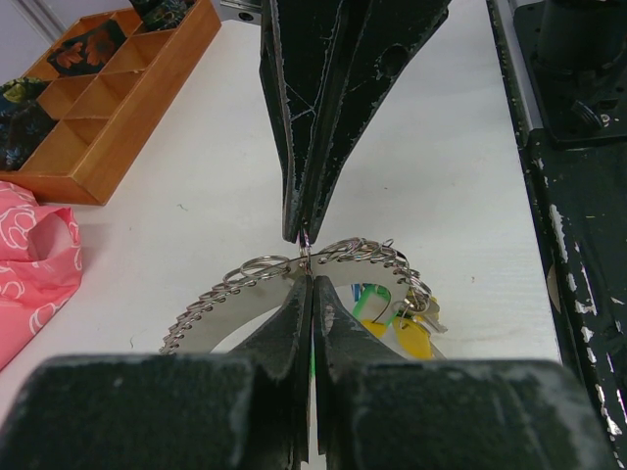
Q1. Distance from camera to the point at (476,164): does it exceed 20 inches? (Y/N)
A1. N

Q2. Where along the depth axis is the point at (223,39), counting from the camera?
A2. approximately 21.8 inches

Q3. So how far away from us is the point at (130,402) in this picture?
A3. approximately 1.2 inches

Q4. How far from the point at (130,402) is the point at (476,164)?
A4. approximately 12.7 inches

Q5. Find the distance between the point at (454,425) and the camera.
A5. approximately 1.2 inches

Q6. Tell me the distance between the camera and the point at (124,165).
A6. approximately 17.0 inches

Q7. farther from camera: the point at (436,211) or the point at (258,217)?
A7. the point at (258,217)

